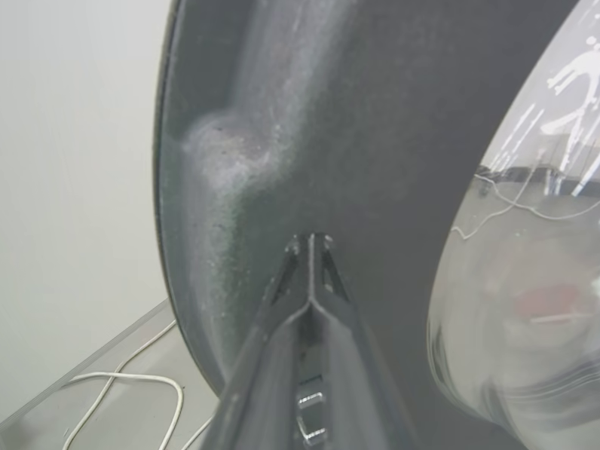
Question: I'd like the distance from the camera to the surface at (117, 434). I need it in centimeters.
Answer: 69.3 cm.

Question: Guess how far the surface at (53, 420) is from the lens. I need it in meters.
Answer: 0.747 m.

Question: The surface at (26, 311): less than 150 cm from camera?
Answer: Yes.

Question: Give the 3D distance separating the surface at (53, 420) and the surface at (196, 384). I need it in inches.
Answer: 11.6 in.

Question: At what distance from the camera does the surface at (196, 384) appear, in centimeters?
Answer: 74.6 cm.

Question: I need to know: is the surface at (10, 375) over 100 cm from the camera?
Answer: No.

